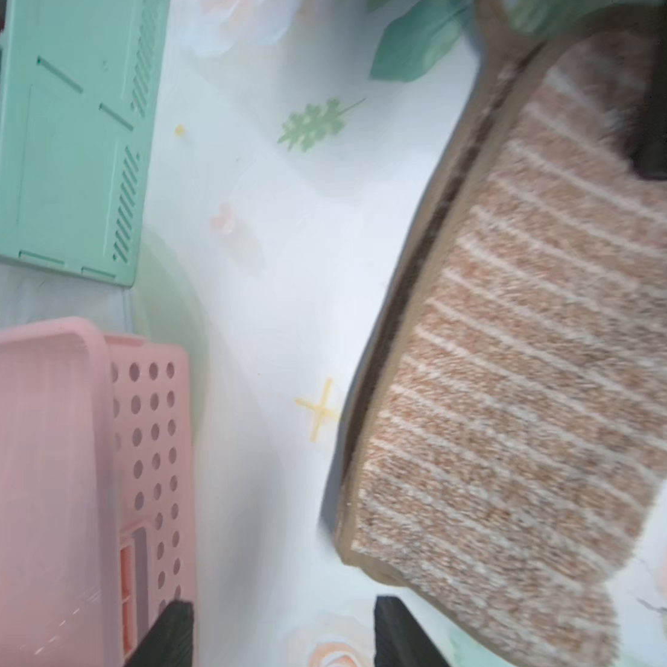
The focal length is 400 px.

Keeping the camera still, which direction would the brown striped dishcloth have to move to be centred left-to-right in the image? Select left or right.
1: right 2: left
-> 2: left
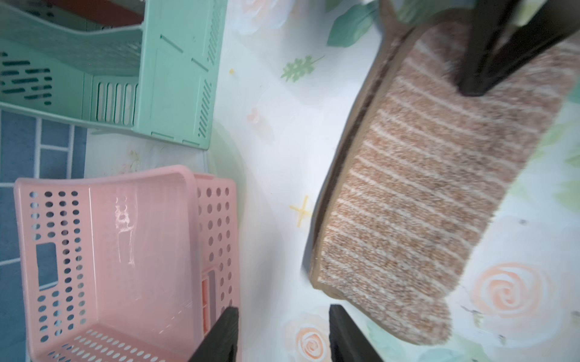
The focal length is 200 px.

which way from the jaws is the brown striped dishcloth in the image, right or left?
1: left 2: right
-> 2: right
